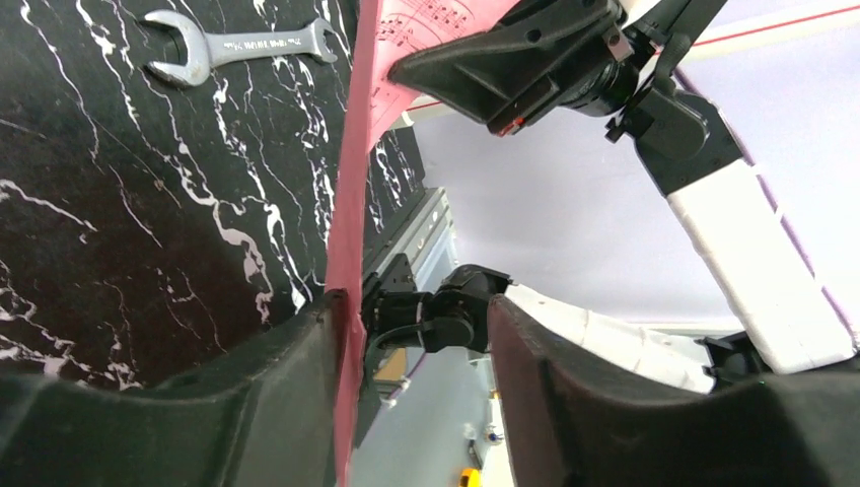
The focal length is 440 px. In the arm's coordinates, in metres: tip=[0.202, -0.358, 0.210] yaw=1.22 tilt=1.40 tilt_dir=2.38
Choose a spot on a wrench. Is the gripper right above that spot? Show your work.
Wrench: at (213, 50)
Spot straight below the gripper: (72, 317)
Error right in the image ≈ 0.050 m
Error up in the image ≈ 0.193 m
Image right, in the arm's axes = (cos(yaw), sin(yaw)) = (cos(1.22), sin(1.22)) = (0.344, 0.939)
Image up, in the arm's axes = (-sin(yaw), cos(yaw)) = (-0.939, 0.344)
Move = error right · image right + error up · image up = 0.050 · (0.344, 0.939) + 0.193 · (-0.939, 0.344) = (-0.164, 0.113) m
New position = tip + move = (0.202, -0.358) + (-0.164, 0.113) = (0.038, -0.245) m
Distance to move = √((-0.164)² + 0.113²) = 0.199 m
Lined up (within 0.02 m)? 0.199 ≥ 0.02, so no
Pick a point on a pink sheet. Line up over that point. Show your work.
Pink sheet: at (404, 25)
Spot straight below the gripper: (72, 317)
Error right in the image ≈ 0.037 m
Error up in the image ≈ 0.148 m
Image right, in the arm's axes = (cos(yaw), sin(yaw)) = (cos(1.22), sin(1.22)) = (0.344, 0.939)
Image up, in the arm's axes = (-sin(yaw), cos(yaw)) = (-0.939, 0.344)
Move = error right · image right + error up · image up = 0.037 · (0.344, 0.939) + 0.148 · (-0.939, 0.344) = (-0.126, 0.086) m
New position = tip + move = (0.202, -0.358) + (-0.126, 0.086) = (0.076, -0.272) m
Distance to move = √((-0.126)² + 0.086²) = 0.153 m
Lined up before moving (within 0.02 m)? 0.153 ≥ 0.02, so no
